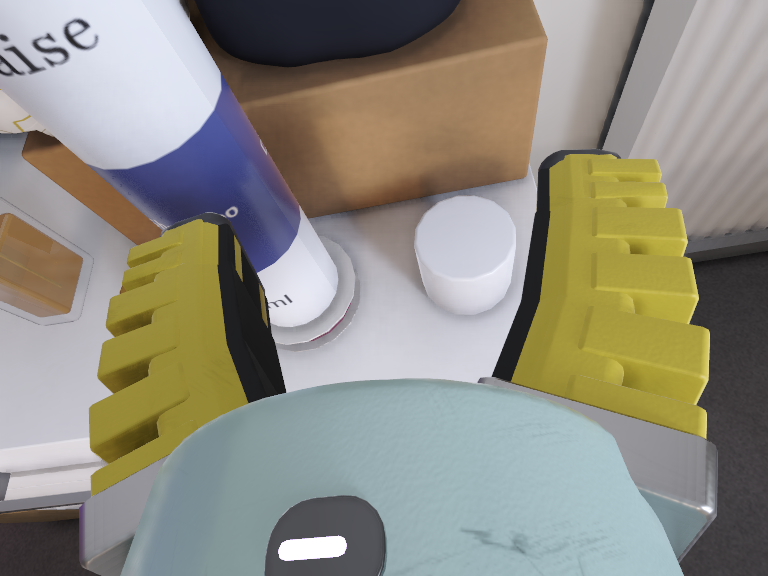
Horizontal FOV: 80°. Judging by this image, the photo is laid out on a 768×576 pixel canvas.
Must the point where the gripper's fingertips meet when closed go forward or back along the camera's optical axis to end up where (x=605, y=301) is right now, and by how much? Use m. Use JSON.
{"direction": "back", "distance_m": 0.047}

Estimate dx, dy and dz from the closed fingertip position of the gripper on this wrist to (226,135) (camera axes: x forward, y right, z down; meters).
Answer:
(0.030, -0.052, -0.040)

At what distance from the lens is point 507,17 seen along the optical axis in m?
0.214

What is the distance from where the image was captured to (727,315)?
1.026 metres

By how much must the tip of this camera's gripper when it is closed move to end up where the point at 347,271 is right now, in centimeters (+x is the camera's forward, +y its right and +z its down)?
(15.2, -2.2, 0.0)

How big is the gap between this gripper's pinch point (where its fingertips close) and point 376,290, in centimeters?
16.1

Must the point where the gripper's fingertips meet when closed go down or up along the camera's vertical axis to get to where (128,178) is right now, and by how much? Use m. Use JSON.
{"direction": "up", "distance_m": 0.024}

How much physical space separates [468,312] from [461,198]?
0.064m

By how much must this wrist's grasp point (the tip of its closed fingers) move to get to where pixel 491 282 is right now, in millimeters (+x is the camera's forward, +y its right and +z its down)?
(111, 53, 7)

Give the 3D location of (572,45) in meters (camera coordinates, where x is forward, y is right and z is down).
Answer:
(0.545, 0.225, -0.289)

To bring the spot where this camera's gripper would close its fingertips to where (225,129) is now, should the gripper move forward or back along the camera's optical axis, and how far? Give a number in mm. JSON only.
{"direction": "forward", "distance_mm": 28}

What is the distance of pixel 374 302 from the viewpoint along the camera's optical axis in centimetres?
27.6

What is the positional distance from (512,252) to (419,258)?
4.6cm

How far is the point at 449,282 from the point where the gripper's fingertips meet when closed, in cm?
11.4

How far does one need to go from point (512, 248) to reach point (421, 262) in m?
0.045

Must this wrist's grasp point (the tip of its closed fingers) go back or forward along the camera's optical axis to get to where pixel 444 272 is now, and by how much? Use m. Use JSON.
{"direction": "forward", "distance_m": 0.108}

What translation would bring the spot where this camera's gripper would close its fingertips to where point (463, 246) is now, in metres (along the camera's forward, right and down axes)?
(0.112, 0.039, -0.011)

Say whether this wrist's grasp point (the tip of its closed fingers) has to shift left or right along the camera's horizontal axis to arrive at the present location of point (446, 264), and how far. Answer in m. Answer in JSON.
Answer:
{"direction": "right", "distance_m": 0.030}

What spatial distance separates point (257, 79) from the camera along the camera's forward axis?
0.749 ft

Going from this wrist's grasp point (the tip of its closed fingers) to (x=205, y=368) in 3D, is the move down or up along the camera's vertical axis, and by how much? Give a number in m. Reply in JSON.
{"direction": "down", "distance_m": 0.023}
